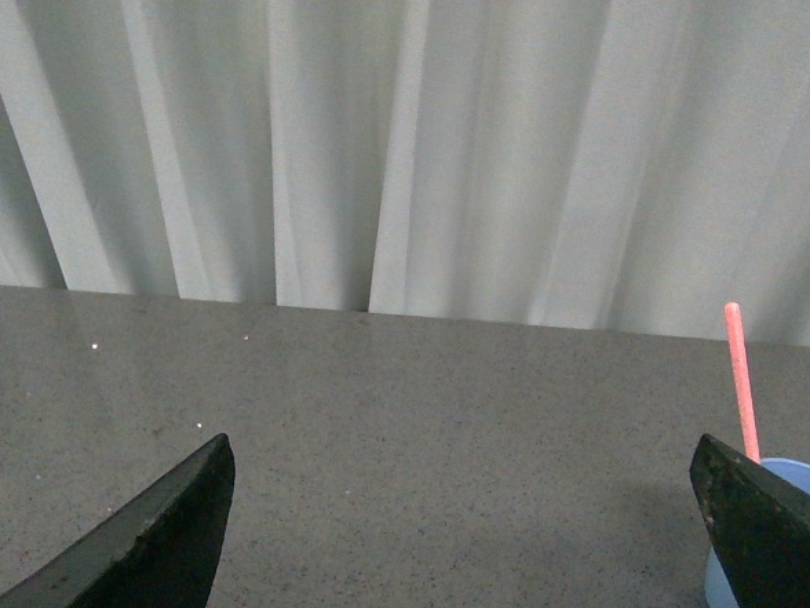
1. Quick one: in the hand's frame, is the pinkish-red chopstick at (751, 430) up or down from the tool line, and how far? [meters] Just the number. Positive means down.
0.116
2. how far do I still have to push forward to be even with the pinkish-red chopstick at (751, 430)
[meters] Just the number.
0.147
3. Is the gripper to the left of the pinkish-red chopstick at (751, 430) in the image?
yes
